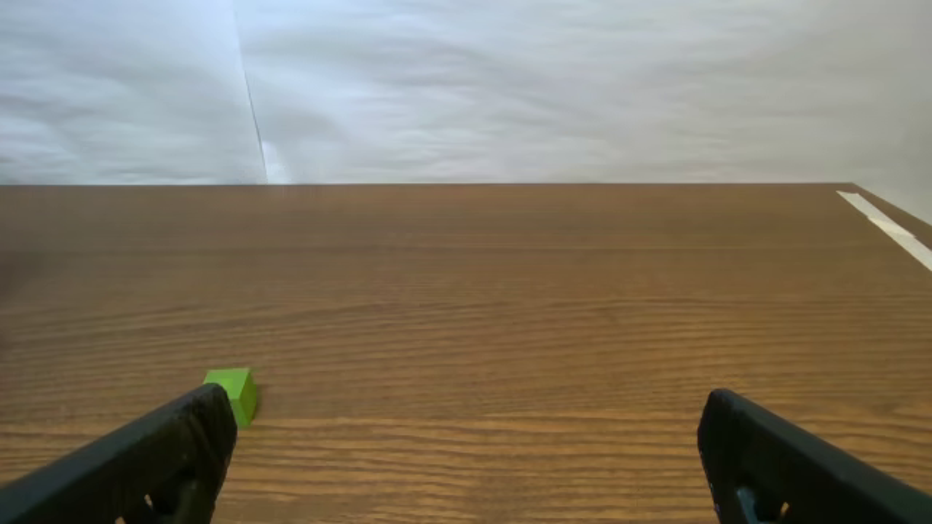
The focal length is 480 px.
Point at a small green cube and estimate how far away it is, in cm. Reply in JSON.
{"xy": [235, 379], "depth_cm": 30.1}
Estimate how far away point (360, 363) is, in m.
0.350
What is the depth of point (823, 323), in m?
0.393
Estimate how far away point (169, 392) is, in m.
0.324
